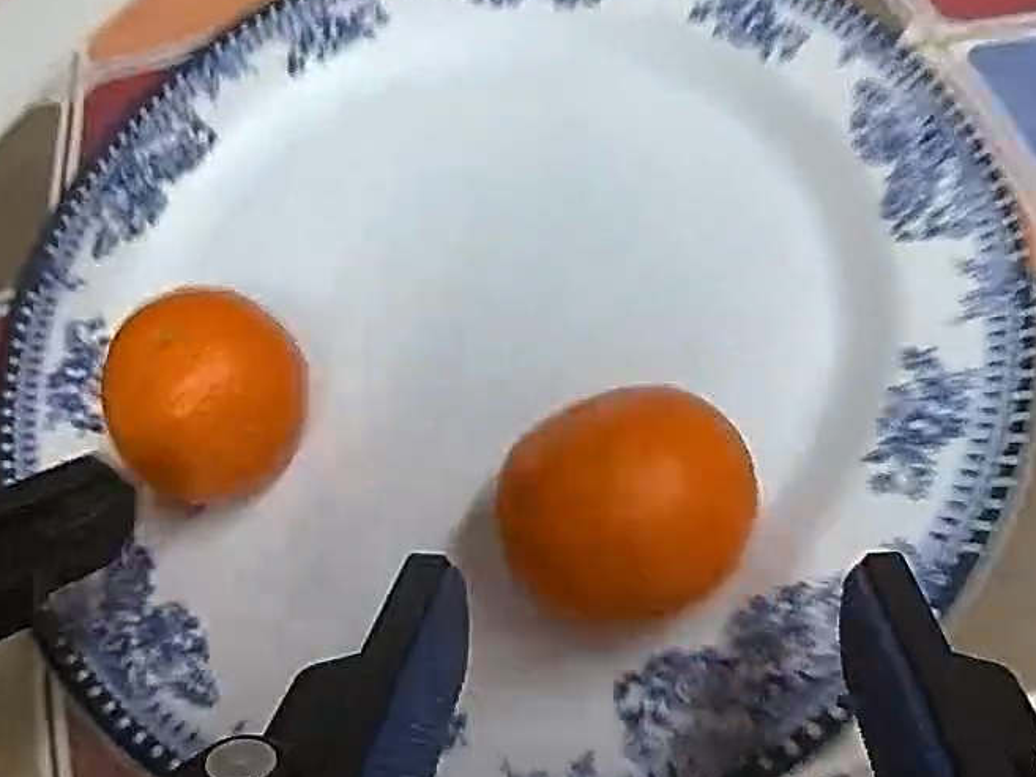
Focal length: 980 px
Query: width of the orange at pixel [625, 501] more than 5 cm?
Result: no
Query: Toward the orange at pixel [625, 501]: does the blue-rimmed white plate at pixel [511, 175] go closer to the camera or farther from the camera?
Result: closer
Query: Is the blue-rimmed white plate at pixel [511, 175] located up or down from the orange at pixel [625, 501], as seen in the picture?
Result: up
